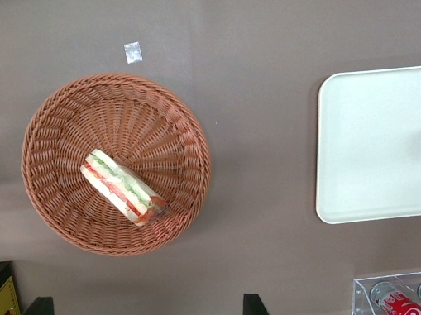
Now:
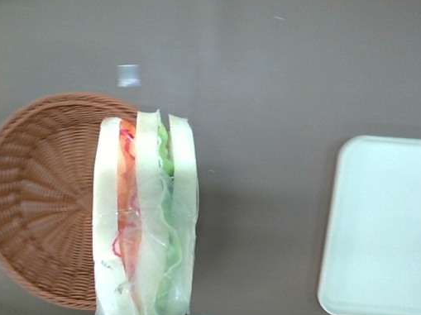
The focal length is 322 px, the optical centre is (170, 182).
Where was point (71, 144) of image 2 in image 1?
[94, 120]
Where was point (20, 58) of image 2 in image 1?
[34, 51]
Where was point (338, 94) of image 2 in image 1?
[311, 41]
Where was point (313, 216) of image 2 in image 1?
[304, 146]
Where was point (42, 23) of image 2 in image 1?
[49, 17]
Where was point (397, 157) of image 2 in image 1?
[364, 86]
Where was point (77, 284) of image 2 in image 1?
[121, 237]
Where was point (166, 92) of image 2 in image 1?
[168, 62]
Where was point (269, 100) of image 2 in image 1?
[255, 55]
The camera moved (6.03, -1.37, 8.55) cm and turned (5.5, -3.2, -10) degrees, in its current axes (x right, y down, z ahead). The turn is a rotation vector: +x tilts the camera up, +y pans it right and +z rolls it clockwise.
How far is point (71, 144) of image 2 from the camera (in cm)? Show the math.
Same point in image 1: (94, 120)
Lens distortion: small
Corrected for the turn = (94, 120) rotated by (-5.5, 3.2, 10) degrees = (123, 142)
Parallax in x = 123 - 71 = 52 px
Pixels from centre = 123 - 170 = -47 px
Depth = (focal length * move right - pixels from centre * move ahead) / parallax = (322 * 6.03 - (-47) * 8.55) / 52 = (1941.66 - (-401.85)) / 52 = 2343.51 / 52 = 45.1 cm
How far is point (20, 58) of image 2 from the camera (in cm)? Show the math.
Same point in image 1: (34, 51)
Lens distortion: small
Corrected for the turn = (34, 51) rotated by (-5.5, 3.2, 10) degrees = (80, 69)
Parallax in x = 80 - 20 = 60 px
Pixels from centre = 80 - 170 = -90 px
Depth = (focal length * move right - pixels from centre * move ahead) / parallax = (322 * 6.03 - (-90) * 8.55) / 60 = (1941.66 - (-769.5)) / 60 = 2711.16 / 60 = 45.2 cm
